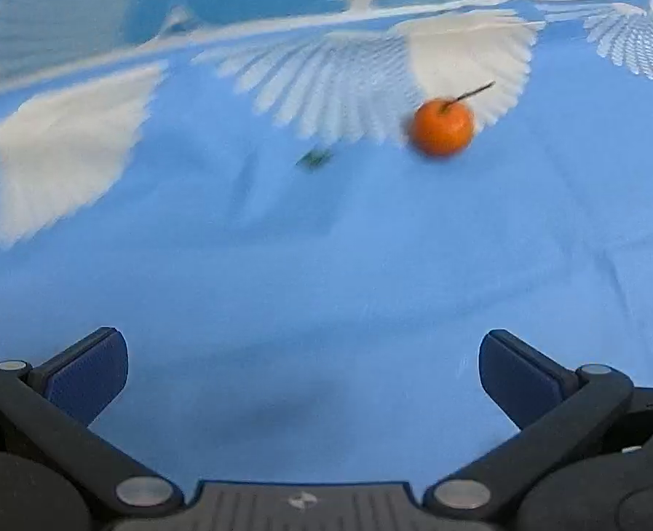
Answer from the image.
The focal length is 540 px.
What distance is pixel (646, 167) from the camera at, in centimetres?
34.3 centimetres

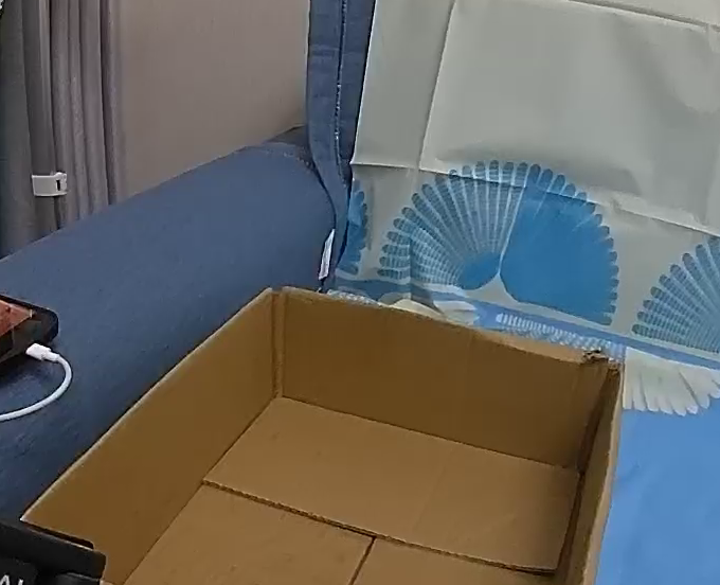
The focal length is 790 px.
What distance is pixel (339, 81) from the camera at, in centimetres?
90.0 centimetres

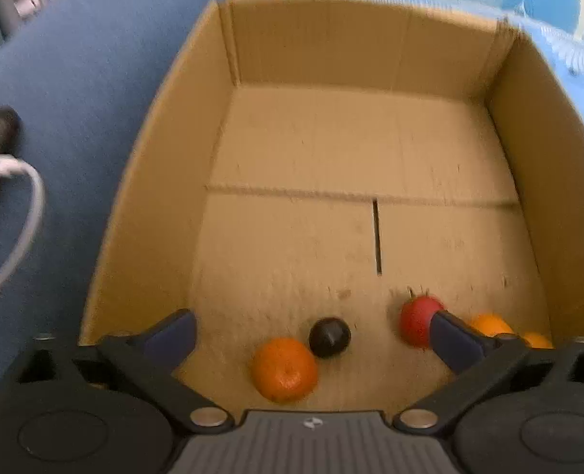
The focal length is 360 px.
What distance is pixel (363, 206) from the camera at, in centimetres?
27.2 centimetres

